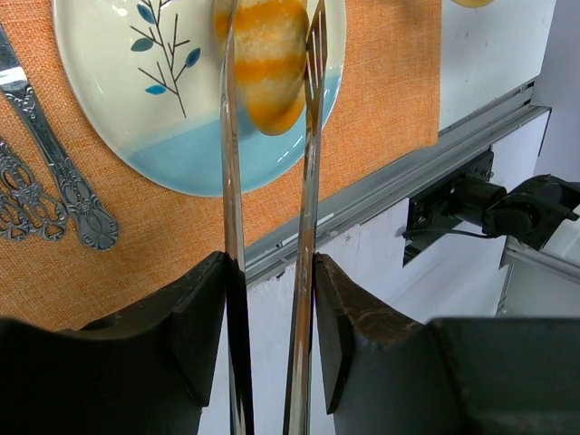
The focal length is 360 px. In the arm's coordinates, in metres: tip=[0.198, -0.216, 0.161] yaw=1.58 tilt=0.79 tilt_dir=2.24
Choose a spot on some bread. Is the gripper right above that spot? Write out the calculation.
Bread: at (268, 64)
Where the gripper would land: (158, 183)
Error right in the picture ≈ 0.061 m
Error up in the picture ≈ 0.074 m
Picture right, in the arm's axes = (cos(yaw), sin(yaw)) = (cos(1.58), sin(1.58)) = (-0.009, 1.000)
Picture up, in the arm's axes = (-sin(yaw), cos(yaw)) = (-1.000, -0.009)
Move = error right · picture right + error up · picture up = 0.061 · (-0.009, 1.000) + 0.074 · (-1.000, -0.009) = (-0.075, 0.060) m
New position = tip + move = (0.198, -0.216) + (-0.075, 0.060) = (0.123, -0.156) m
Length of the move = √((-0.075)² + 0.060²) = 0.096 m
Lined up (within 0.02 m)? 0.096 ≥ 0.02, so no
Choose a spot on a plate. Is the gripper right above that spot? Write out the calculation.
Plate: at (137, 101)
Where the gripper would land: (158, 183)
Error right in the picture ≈ -0.005 m
Error up in the picture ≈ 0.054 m
Picture right, in the arm's axes = (cos(yaw), sin(yaw)) = (cos(1.58), sin(1.58)) = (-0.009, 1.000)
Picture up, in the arm's axes = (-sin(yaw), cos(yaw)) = (-1.000, -0.009)
Move = error right · picture right + error up · picture up = -0.005 · (-0.009, 1.000) + 0.054 · (-1.000, -0.009) = (-0.054, -0.005) m
New position = tip + move = (0.198, -0.216) + (-0.054, -0.005) = (0.144, -0.221) m
Length of the move = √((-0.054)² + (-0.005)²) = 0.054 m
Lined up (within 0.02 m)? 0.054 ≥ 0.02, so no
